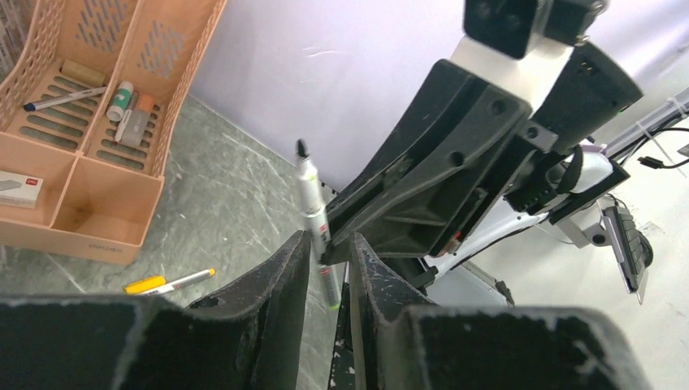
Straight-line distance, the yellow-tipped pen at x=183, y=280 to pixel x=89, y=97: 31.9 cm.
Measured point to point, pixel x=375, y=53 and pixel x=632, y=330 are 138.1 cm apart.
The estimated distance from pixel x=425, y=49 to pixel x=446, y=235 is 52.0 cm.
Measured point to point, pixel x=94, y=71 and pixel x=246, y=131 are 29.5 cm apart.
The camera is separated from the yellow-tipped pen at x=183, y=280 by 42.7 cm.
